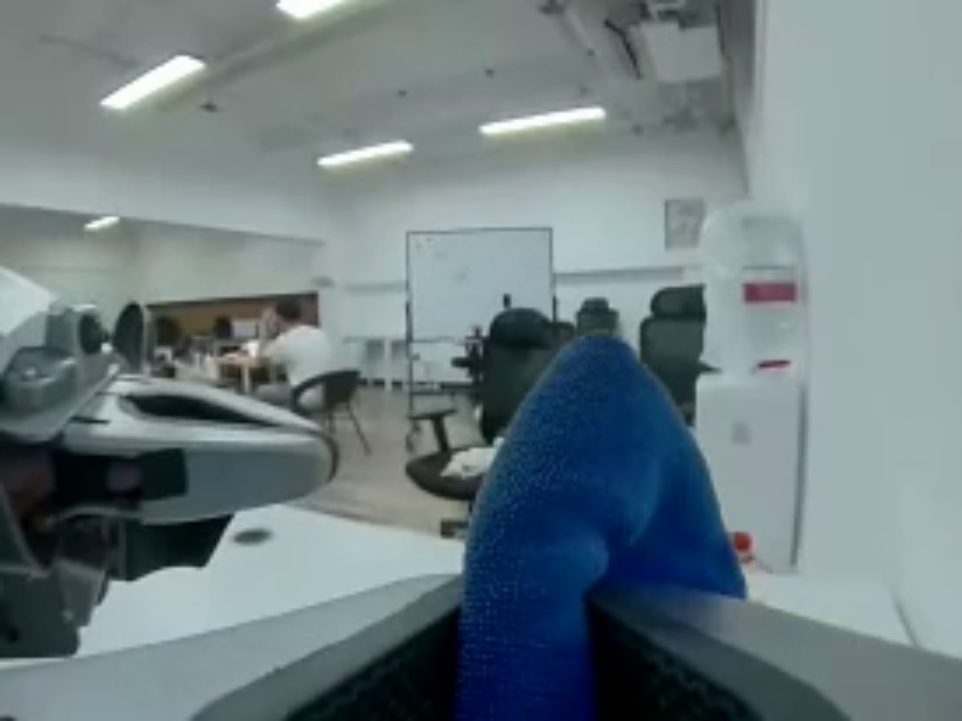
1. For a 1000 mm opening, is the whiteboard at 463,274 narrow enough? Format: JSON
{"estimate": true}
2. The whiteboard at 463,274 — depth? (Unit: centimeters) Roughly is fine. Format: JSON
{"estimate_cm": 430}
